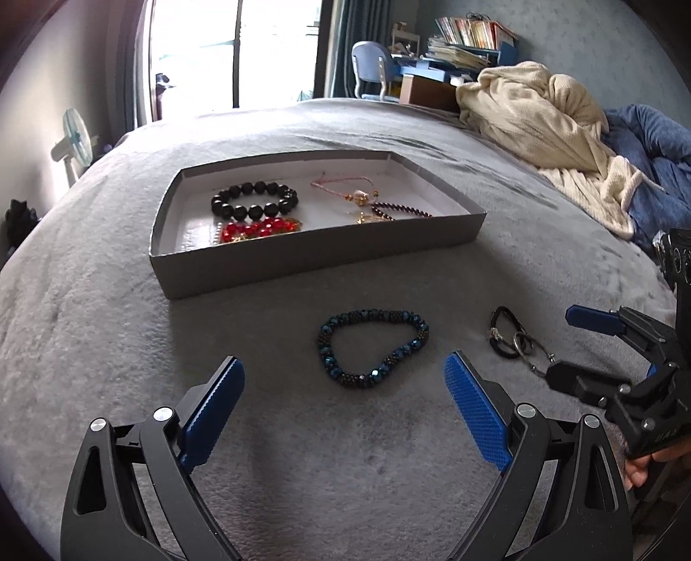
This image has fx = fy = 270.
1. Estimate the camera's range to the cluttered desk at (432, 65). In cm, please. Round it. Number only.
116
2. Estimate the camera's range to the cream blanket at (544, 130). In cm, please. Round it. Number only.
62
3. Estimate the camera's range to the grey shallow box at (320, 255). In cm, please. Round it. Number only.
18
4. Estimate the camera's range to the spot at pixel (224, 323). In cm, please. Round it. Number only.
15
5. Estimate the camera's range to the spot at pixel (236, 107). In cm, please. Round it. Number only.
198
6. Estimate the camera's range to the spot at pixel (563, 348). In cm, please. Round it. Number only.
16
